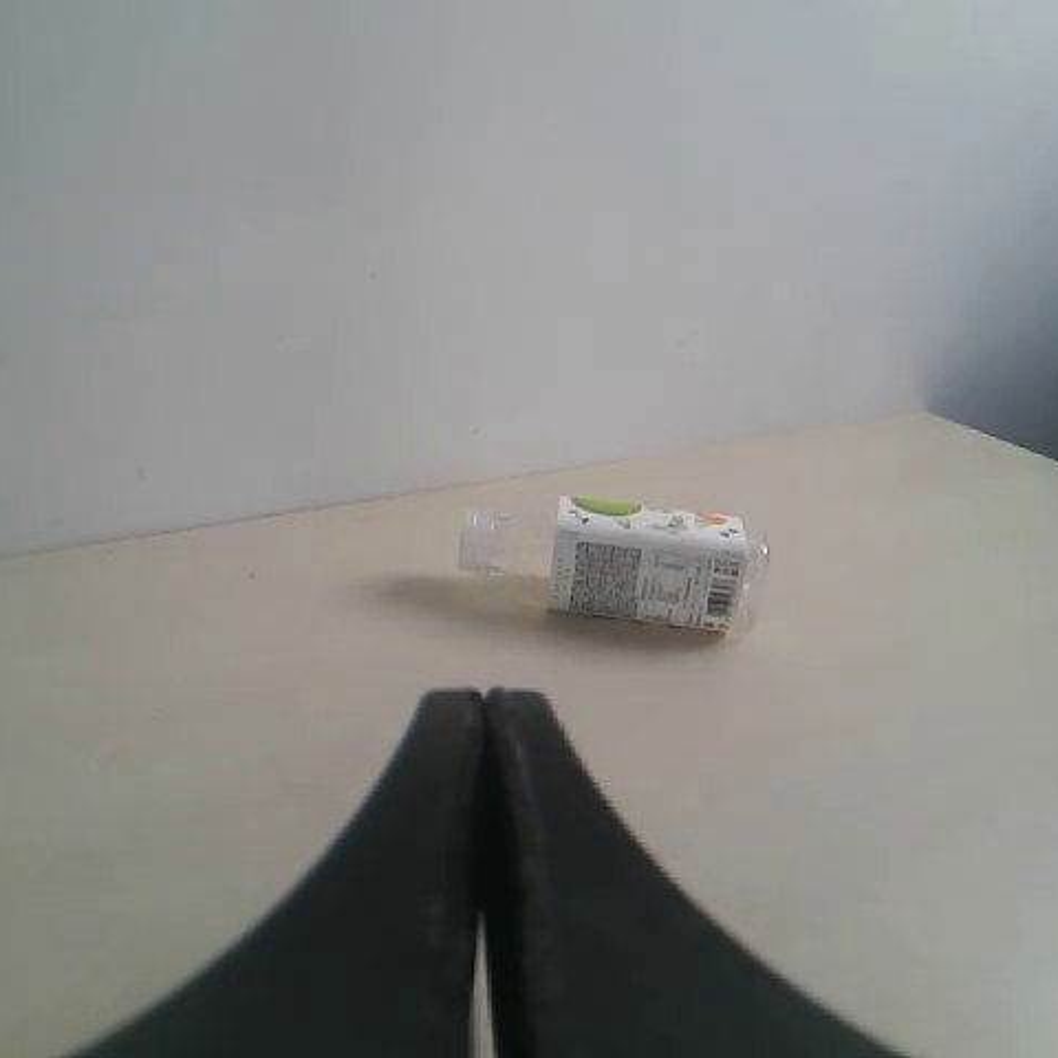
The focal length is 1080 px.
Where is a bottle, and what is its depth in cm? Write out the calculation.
Position in the image: (627, 560)
Endpoints: (462, 536), (763, 581)
Apparent size = √((763 - 462)² + (581 - 536)²) = 304 px
Physical size ≈ 18.0 cm
Distance = focal length × physical size / apparent size = 1080 × 18.0 / 304 = 63.9 cm
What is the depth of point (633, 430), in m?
0.897
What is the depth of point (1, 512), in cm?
64.7
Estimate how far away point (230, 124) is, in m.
0.627
